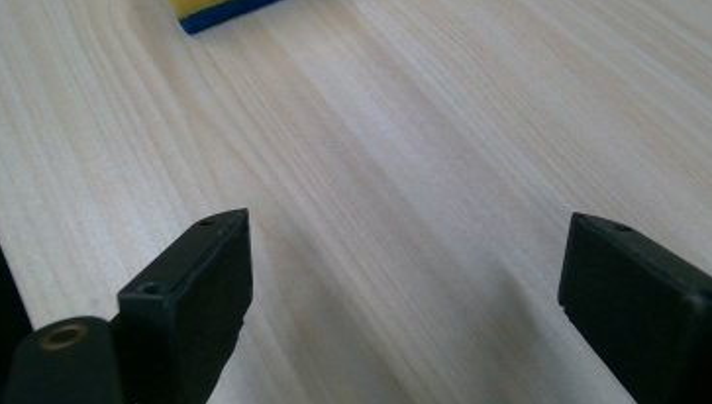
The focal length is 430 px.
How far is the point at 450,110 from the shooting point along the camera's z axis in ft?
0.446

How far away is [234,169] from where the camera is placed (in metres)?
0.133

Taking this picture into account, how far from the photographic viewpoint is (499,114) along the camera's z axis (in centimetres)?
13.4

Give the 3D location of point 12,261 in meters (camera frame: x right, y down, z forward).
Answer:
(-0.101, 0.018, 0.127)

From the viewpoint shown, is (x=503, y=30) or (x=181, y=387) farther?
(x=503, y=30)

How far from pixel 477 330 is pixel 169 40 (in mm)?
142

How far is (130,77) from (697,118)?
0.611ft

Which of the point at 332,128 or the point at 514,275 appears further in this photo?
the point at 332,128

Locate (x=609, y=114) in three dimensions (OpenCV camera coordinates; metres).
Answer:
(0.079, -0.027, 0.132)

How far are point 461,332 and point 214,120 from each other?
10.0 centimetres

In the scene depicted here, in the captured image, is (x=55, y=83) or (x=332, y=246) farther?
(x=55, y=83)

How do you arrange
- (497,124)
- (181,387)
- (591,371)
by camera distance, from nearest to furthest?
(181,387), (591,371), (497,124)

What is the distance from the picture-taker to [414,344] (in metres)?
0.111

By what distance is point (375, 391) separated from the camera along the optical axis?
4.24 inches

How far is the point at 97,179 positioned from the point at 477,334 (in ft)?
0.404

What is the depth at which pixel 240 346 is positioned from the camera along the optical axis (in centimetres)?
11.4

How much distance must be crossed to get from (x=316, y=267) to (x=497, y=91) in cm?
8.1

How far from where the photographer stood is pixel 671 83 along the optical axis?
134 millimetres

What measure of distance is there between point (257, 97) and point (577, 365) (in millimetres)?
123

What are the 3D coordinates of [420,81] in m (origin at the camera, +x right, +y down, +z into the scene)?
(0.021, -0.040, 0.141)

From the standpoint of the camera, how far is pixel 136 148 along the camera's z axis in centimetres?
13.9

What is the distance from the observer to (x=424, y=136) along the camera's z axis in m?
0.133

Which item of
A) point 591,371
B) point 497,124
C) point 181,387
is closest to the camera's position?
point 181,387
